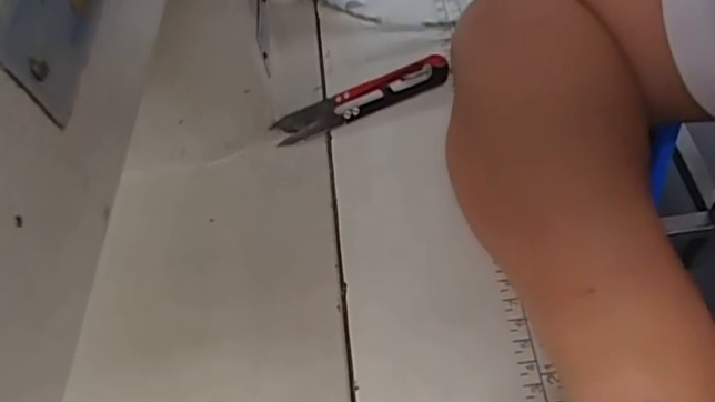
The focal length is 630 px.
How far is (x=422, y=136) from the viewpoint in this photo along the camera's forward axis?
350 mm

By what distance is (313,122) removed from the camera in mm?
352

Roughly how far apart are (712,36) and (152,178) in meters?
0.269

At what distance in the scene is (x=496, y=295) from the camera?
0.291 metres

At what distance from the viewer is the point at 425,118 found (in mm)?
353

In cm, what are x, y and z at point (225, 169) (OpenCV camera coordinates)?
(-7.2, -1.7, 34.4)

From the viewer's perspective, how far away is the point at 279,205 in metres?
0.332

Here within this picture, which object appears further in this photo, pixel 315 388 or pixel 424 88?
pixel 424 88

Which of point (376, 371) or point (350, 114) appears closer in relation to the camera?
point (376, 371)

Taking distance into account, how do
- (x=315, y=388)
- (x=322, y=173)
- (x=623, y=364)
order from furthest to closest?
(x=322, y=173) → (x=315, y=388) → (x=623, y=364)

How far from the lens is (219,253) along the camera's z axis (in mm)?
319

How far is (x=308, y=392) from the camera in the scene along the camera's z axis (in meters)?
0.275

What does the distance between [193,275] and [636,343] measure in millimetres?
204

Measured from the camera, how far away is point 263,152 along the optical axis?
351 mm

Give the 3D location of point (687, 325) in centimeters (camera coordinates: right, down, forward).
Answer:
(10.6, 4.0, 20.1)

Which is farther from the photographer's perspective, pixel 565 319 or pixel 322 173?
pixel 322 173

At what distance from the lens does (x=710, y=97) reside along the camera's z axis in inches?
10.26

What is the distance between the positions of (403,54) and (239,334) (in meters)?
0.201

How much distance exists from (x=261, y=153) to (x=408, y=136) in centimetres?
8.3

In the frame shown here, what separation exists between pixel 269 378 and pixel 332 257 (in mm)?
65

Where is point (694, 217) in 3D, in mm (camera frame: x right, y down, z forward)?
(527, 25, 980)

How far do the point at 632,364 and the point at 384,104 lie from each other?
0.207 meters

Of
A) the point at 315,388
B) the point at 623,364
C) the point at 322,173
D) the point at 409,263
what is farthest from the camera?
the point at 322,173
